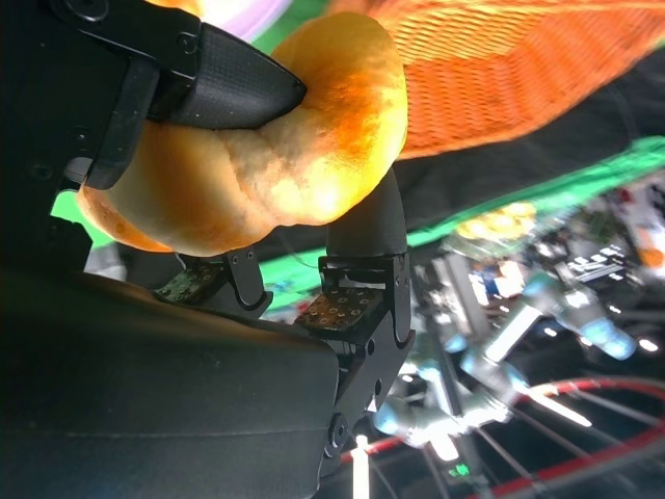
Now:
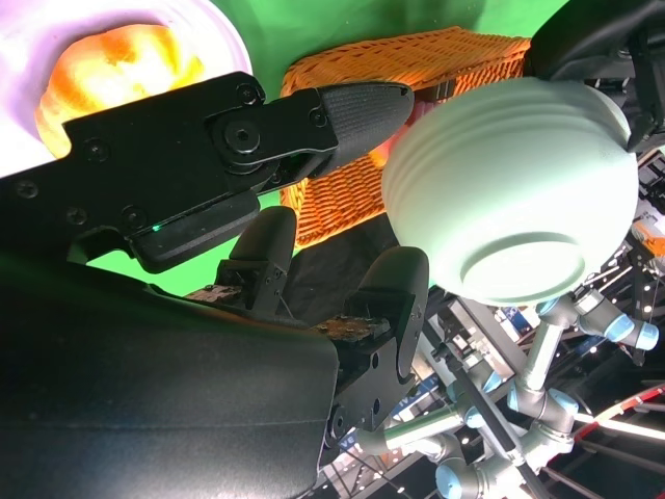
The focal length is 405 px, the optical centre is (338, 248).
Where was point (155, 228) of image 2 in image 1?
moved
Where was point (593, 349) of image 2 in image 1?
[551, 332]
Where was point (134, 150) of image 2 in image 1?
moved
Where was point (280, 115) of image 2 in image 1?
moved
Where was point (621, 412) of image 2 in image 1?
[556, 393]
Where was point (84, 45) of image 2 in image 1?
out of view
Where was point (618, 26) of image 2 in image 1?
out of view
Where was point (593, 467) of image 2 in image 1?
[512, 430]
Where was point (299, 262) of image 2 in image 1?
hidden
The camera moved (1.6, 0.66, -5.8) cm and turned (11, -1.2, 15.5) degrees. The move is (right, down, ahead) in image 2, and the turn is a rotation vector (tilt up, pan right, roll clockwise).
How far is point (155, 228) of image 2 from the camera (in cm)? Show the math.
Match in image 1: it moved, so can't triangulate
Depth by eye ≈ 7.2 cm
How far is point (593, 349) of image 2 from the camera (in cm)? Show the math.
Match in image 1: (551, 332)
Lens distortion: small
With the camera's turn undone = (551, 332) rotated by (-11, 1.2, -15.5) degrees = (599, 351)
Parallax in x = 599 - 593 = 6 px, too small to triangulate
Depth by eye ≈ 534.6 cm
